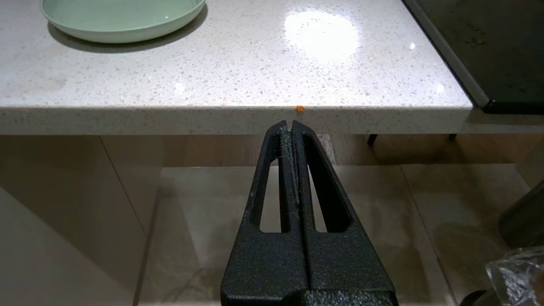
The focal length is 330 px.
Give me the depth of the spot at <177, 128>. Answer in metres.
Roughly 0.329 metres.

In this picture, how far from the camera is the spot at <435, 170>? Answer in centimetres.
Roughly 141.1 centimetres.

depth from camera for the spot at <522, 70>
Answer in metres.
Roughly 0.372 metres.

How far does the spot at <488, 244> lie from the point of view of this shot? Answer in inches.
Roughly 46.6 inches.

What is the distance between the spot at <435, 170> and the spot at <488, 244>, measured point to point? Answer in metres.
Roughly 0.347 metres.

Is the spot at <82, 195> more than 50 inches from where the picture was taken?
No.

